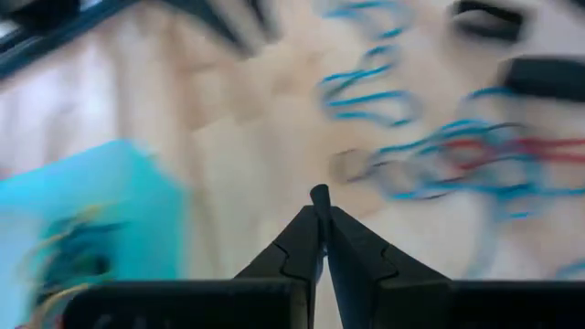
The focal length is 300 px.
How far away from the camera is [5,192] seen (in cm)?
24.2

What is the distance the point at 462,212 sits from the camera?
7.40 inches

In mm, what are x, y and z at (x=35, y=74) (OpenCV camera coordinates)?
(-376, -134, 424)

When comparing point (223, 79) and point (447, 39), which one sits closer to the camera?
point (447, 39)

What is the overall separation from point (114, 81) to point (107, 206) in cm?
17.1

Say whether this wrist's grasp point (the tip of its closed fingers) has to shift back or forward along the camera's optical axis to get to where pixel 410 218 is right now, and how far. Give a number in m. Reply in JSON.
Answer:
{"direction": "forward", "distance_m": 0.086}

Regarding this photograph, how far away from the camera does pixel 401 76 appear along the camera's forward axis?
24.2 cm

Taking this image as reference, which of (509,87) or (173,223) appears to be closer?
(509,87)

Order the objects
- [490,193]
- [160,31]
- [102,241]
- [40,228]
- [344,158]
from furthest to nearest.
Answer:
1. [160,31]
2. [40,228]
3. [102,241]
4. [344,158]
5. [490,193]

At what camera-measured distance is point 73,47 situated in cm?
42.1

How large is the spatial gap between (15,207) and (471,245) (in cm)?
37.0

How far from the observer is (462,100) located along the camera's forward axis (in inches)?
8.58

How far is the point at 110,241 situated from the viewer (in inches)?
9.82

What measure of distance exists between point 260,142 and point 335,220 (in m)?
0.18

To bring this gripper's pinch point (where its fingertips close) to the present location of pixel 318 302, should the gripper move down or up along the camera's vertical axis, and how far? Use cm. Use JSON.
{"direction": "down", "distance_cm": 6.9}

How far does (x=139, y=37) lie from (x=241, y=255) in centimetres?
32.5

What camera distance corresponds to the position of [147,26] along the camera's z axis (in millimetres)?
385

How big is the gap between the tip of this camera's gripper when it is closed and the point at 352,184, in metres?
0.11

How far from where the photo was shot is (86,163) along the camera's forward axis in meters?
0.23

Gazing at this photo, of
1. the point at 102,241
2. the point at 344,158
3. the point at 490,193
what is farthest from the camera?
the point at 102,241

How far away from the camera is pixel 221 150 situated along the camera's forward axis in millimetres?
266

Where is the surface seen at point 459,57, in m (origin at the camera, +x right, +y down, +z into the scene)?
(0.131, -0.088, 0.233)

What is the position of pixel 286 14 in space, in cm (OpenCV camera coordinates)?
(-0.9, -16.3, 31.4)

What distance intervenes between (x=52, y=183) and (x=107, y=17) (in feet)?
0.99

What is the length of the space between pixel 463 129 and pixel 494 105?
28 mm

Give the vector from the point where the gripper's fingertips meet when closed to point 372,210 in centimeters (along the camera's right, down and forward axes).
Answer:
(4.4, 1.1, 9.6)

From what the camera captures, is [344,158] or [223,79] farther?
[223,79]
